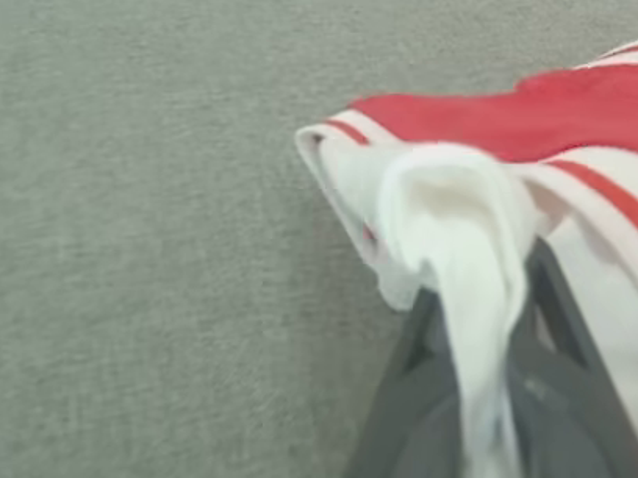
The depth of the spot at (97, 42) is 24.4 cm.
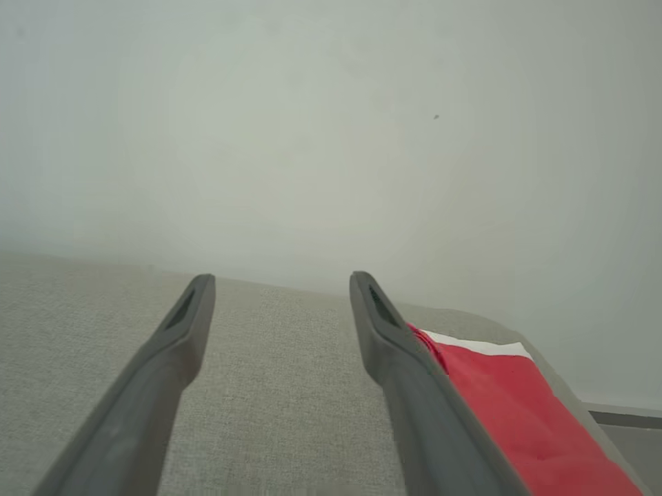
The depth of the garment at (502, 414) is 23.5 cm.
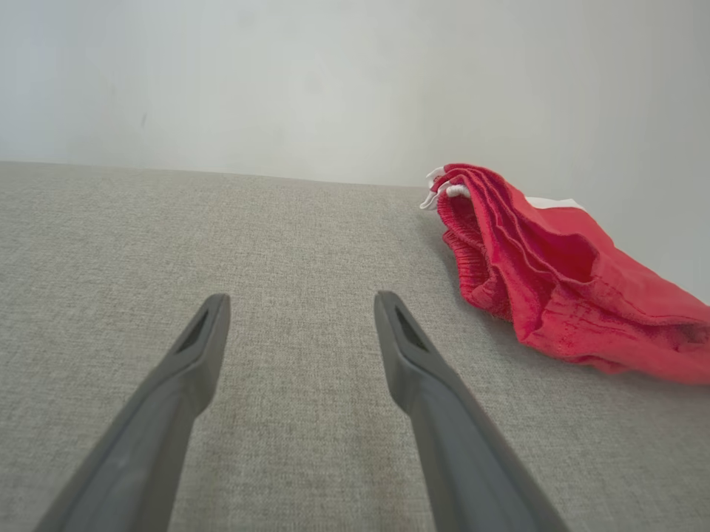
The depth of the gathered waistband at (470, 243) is 21.9 cm.
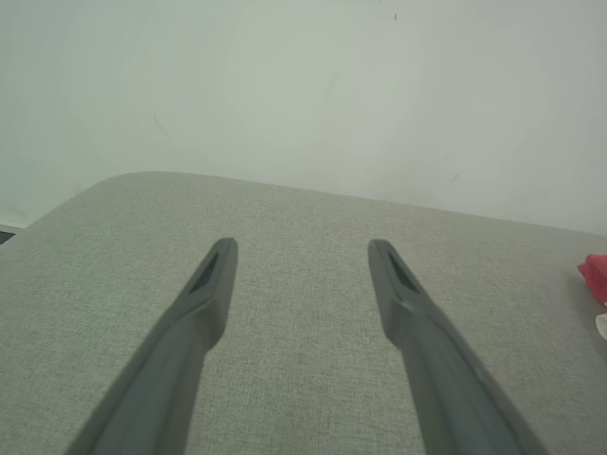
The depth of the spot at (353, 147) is 61.9 cm.
